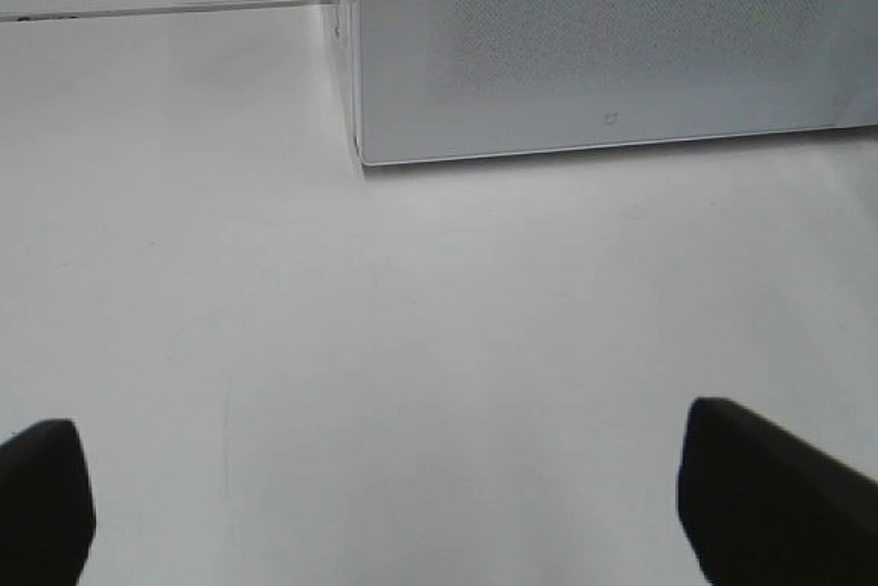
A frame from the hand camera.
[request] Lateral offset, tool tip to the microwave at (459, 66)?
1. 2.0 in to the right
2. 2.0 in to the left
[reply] 1
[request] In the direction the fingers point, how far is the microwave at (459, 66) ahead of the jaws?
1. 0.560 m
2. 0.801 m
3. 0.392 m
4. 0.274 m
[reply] 3
